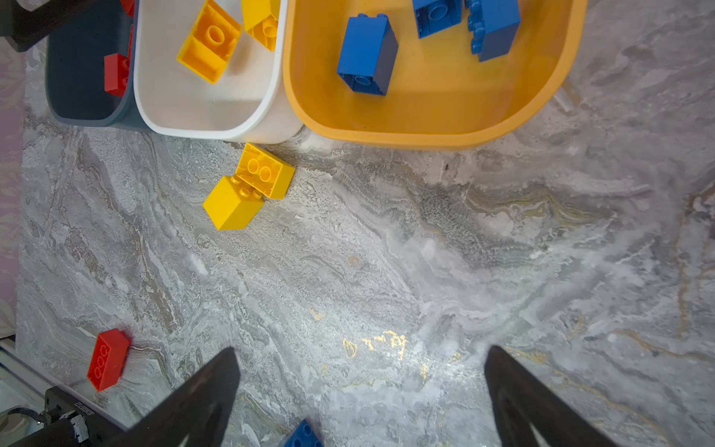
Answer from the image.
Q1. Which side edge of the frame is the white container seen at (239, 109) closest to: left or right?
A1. Left.

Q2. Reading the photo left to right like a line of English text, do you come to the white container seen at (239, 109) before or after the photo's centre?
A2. Before.

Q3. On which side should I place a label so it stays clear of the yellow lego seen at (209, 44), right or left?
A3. Right.

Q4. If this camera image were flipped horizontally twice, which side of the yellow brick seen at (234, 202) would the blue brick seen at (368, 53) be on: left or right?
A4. Right.

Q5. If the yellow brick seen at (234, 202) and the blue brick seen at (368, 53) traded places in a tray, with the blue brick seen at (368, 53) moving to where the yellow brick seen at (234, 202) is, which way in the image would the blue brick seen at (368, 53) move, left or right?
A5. Left.

